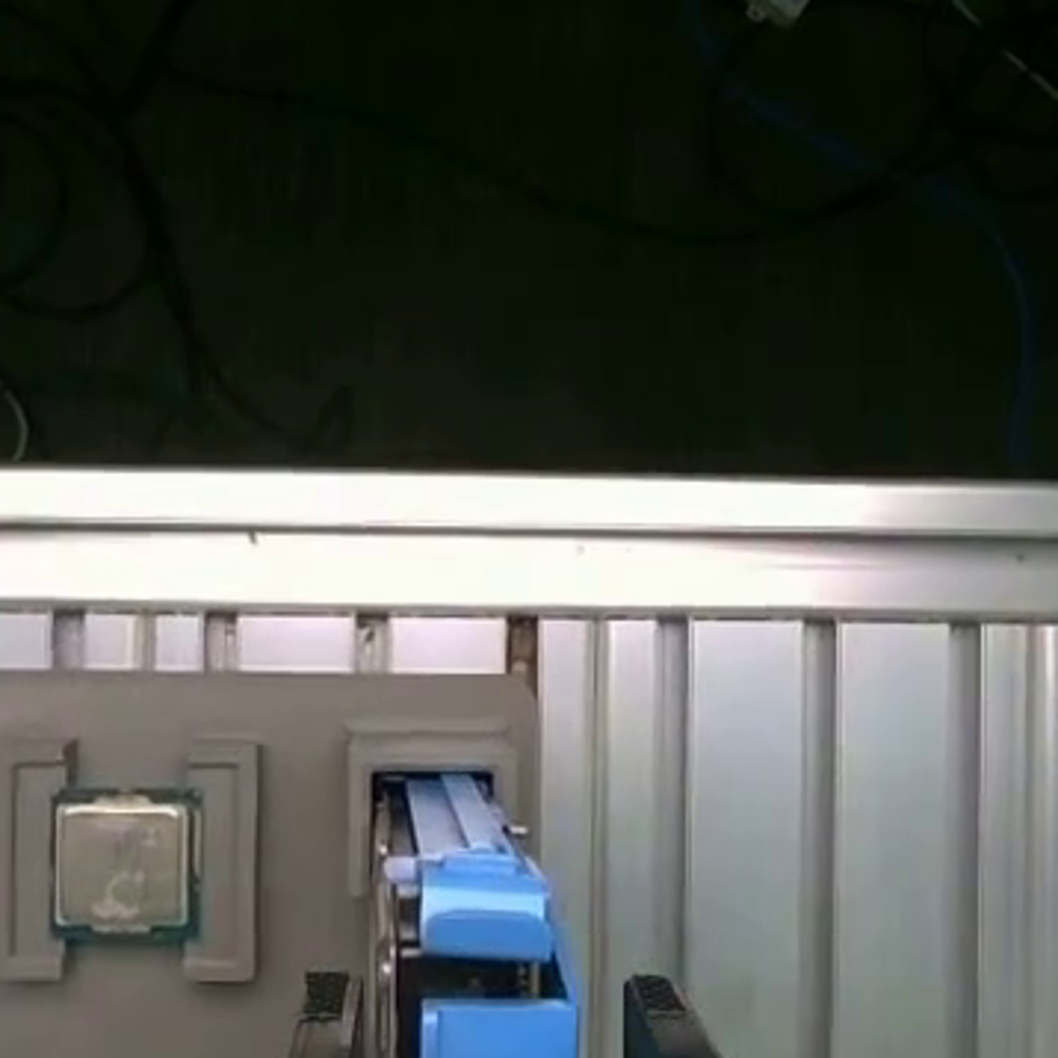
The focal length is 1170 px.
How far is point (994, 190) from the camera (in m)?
1.161
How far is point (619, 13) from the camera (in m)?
1.151
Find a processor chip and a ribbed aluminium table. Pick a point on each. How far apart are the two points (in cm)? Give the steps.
Processor chip: pixel (119, 867), depth ≈ 28.8 cm
Ribbed aluminium table: pixel (911, 855), depth ≈ 31.4 cm
Difference in the image plane ≈ 20.6 cm
Depth difference = 31.4 − 28.8 = 2.6 cm
Distance = √(difference in the image plane² + depth difference²) = √(20.6² + 2.6²) = 20.8 cm
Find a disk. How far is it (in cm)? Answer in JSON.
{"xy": [480, 908], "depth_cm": 14.8}
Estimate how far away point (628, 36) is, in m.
1.151
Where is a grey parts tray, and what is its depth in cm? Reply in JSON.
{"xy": [288, 734], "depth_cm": 30.2}
